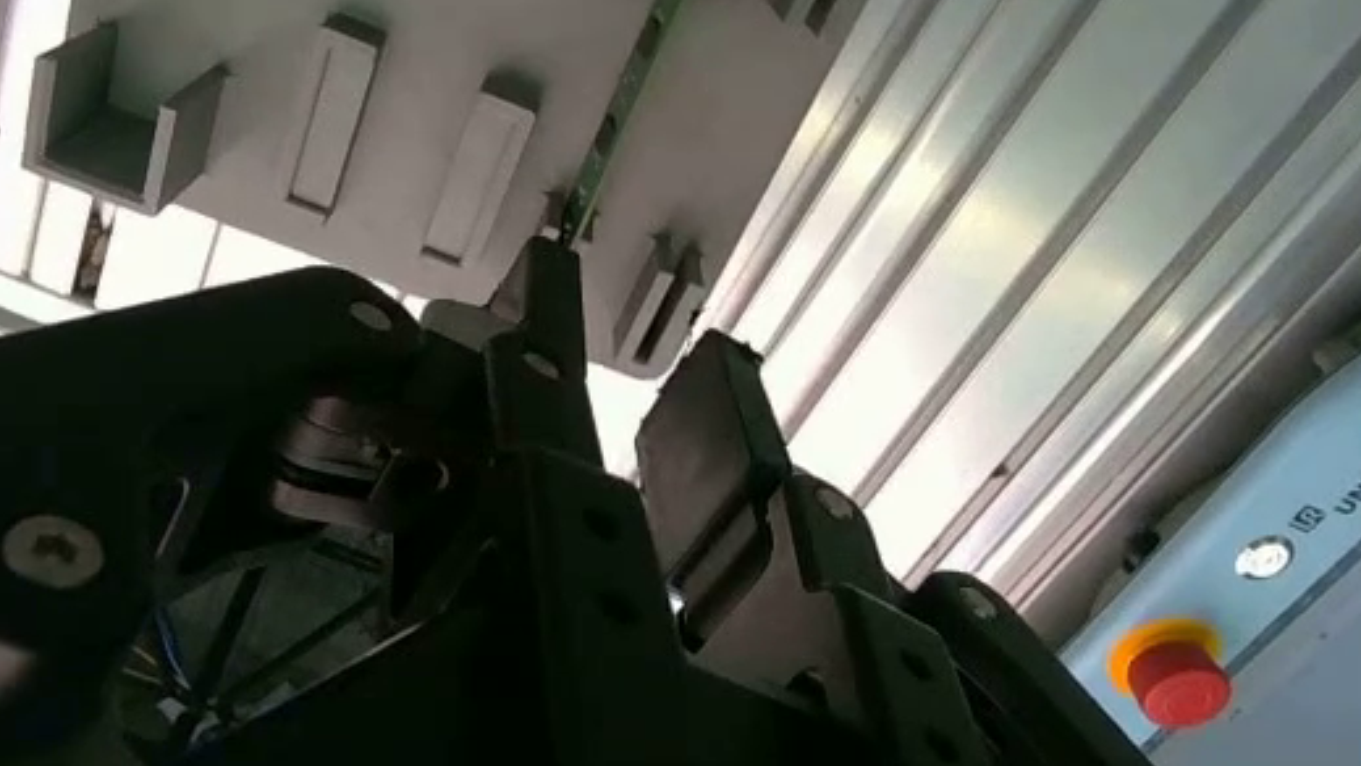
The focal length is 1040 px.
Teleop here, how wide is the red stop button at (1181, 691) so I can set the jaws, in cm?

2.7

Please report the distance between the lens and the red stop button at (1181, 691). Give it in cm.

33.8

